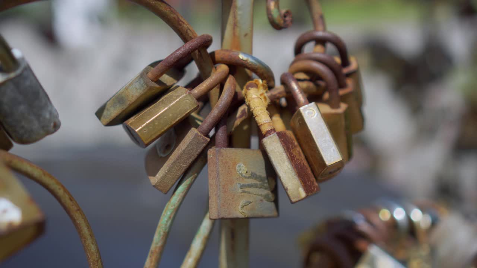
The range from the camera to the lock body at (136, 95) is 28.4 cm.
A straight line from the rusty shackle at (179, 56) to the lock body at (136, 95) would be 2.9 cm long.
